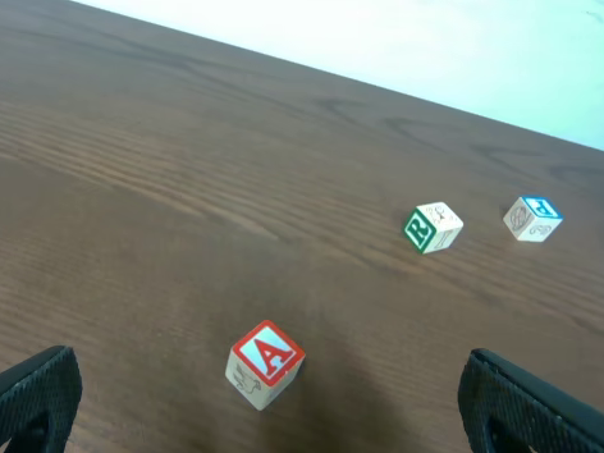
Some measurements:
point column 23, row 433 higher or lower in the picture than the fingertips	Lower.
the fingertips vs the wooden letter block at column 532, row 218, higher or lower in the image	Lower.
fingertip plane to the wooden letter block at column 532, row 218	0.259 meters.
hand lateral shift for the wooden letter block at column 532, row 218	0.235 meters right.
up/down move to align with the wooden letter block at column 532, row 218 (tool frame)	0.084 meters down.
